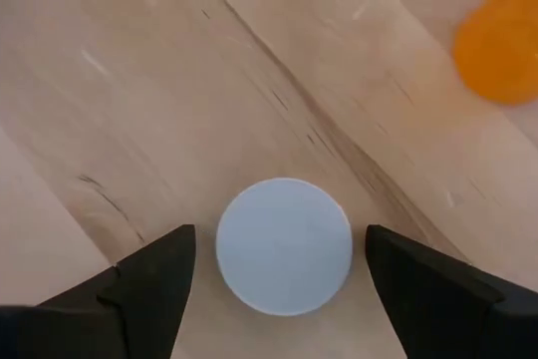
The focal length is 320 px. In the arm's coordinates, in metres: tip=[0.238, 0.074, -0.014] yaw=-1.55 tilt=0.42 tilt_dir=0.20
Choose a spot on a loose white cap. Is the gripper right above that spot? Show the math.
Loose white cap: pixel (283, 245)
Spot straight below the gripper: (285, 236)
Offset right in the picture ≈ -0.001 m
Offset up in the picture ≈ -0.003 m
Picture right, in the arm's axes = (cos(yaw), sin(yaw)) = (cos(-1.55), sin(-1.55)) = (0.021, -1.000)
Picture up, in the arm's axes = (-sin(yaw), cos(yaw)) = (1.000, 0.021)
Move = offset right × picture right + offset up × picture up = -0.001 × (0.021, -1.000) + (-0.003) × (1.000, 0.021) = (-0.003, 0.001) m
Target = tip + move = (0.238, 0.074) + (-0.003, 0.001) = (0.235, 0.075) m
Length of the move = √((-0.003)² + 0.001²) = 0.003 m
Lined up (within 0.02 m)? 0.003 < 0.02, so yes
